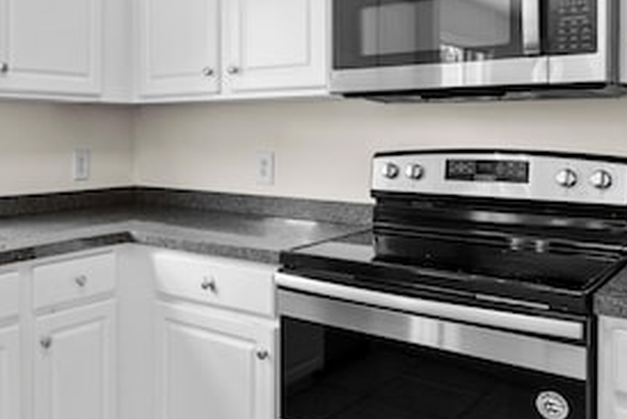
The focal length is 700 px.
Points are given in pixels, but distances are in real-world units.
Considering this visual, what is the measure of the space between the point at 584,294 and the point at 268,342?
2.91ft

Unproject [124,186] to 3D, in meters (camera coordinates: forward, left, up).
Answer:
(3.23, 0.91, 0.11)

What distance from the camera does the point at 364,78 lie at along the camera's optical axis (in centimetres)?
219

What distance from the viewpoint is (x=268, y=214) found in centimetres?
287

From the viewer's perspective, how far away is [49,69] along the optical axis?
246 centimetres

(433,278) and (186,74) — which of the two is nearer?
(433,278)

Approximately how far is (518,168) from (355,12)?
0.69 metres

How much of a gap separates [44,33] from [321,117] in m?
1.11

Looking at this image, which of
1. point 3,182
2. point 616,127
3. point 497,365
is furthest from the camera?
point 3,182

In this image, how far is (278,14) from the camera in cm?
242

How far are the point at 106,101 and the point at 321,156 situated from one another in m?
0.90

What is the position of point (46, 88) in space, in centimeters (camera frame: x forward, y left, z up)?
(247, 101, 46)

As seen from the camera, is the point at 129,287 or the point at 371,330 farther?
the point at 129,287

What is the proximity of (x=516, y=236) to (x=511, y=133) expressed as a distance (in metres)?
0.35

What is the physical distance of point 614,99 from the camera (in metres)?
2.20

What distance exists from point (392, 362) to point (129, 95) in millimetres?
1611

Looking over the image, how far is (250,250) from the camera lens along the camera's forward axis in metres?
2.11

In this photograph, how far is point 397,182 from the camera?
8.04ft

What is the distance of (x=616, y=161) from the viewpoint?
6.95ft

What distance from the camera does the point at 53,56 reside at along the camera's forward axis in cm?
248

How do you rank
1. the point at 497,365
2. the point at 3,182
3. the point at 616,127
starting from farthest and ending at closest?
1. the point at 3,182
2. the point at 616,127
3. the point at 497,365

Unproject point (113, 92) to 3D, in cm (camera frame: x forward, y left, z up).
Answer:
(275, 83, 48)

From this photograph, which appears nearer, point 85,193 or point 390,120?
point 390,120
